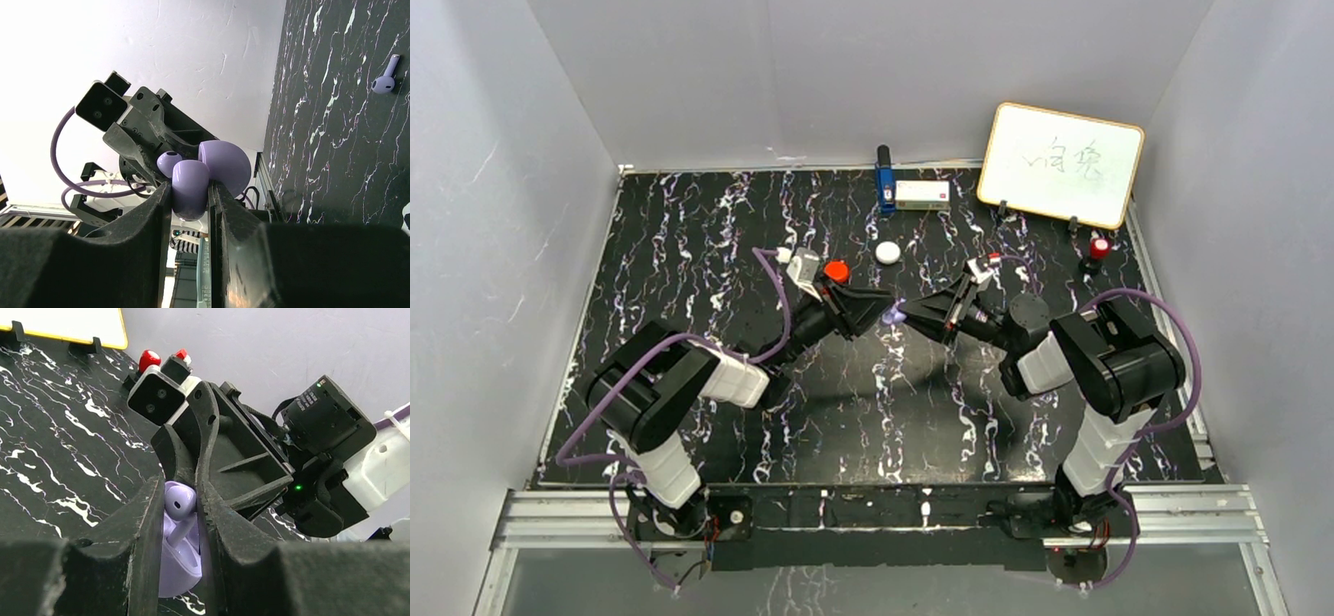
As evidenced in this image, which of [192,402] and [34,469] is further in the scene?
[34,469]

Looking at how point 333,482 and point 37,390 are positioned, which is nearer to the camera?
point 333,482

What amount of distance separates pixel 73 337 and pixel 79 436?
0.217 m

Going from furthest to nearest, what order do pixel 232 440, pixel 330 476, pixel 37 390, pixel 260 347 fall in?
pixel 260 347 → pixel 37 390 → pixel 330 476 → pixel 232 440

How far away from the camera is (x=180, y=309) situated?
64.6 cm

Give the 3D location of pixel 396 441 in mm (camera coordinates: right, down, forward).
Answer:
(171, -18, 296)

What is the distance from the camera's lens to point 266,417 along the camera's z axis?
11.01 inches

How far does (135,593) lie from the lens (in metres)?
0.067

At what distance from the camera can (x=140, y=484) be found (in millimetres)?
413

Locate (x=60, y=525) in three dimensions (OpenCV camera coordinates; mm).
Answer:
(-138, 61, 302)

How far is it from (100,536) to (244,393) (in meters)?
0.625

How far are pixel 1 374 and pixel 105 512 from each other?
0.758 ft

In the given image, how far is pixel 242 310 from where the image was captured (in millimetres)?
614

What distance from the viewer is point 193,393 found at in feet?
0.805

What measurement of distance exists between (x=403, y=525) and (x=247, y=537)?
0.397 m

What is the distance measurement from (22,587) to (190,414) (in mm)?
235

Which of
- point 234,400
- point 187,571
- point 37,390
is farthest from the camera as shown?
point 37,390

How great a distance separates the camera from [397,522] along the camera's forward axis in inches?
16.17

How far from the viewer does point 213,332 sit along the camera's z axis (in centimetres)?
64.4

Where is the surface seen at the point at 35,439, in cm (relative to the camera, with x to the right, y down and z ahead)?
(-19.5, -2.7, 35.5)

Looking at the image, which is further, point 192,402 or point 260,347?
point 260,347

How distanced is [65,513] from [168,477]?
151 mm

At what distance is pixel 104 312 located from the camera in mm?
586
